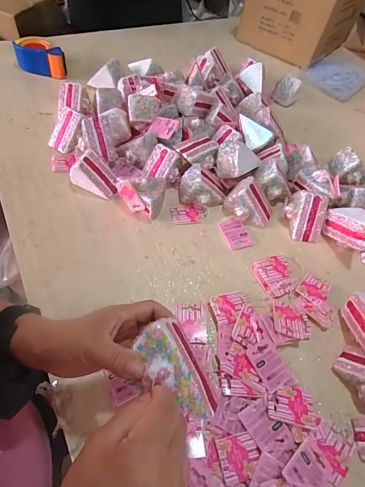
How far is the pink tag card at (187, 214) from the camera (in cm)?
60.3
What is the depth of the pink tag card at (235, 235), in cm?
58.7
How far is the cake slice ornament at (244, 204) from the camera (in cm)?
59.6
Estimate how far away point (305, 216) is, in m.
0.55
